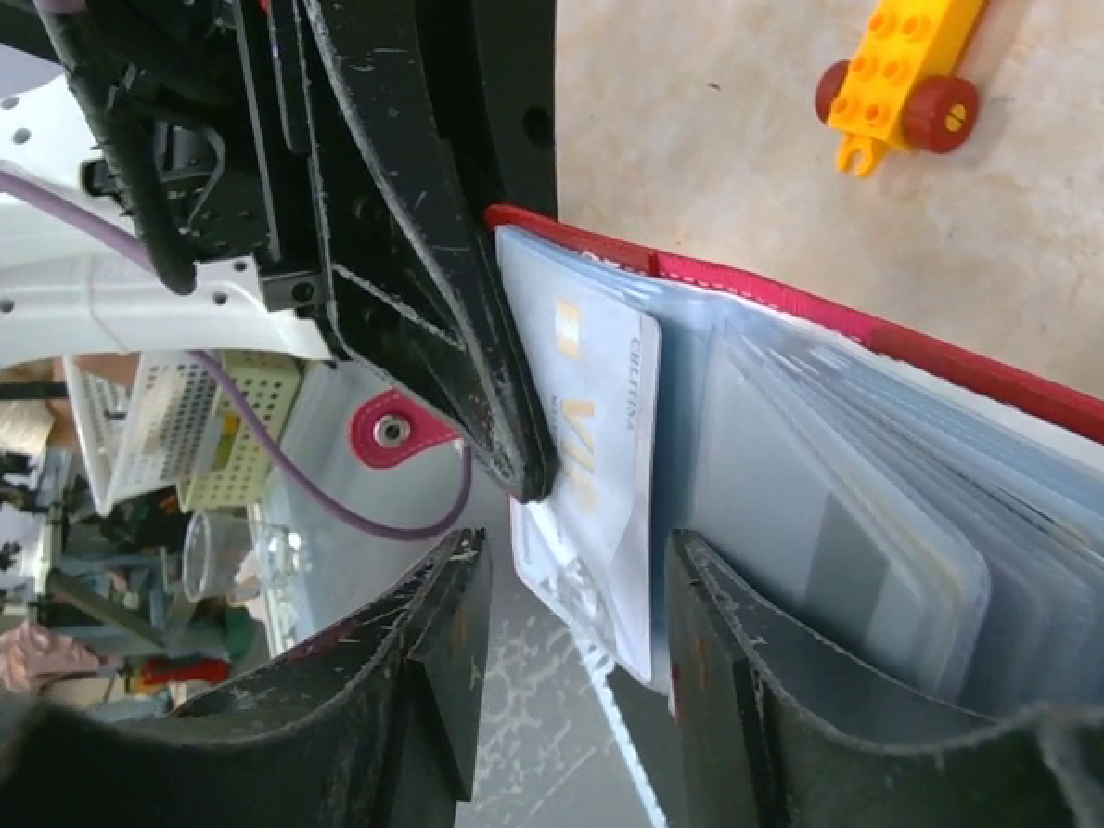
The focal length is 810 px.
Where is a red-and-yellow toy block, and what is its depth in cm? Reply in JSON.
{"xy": [897, 99], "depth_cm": 30.0}
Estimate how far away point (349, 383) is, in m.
0.77
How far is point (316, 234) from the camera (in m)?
0.20
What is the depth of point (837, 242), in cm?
35.1
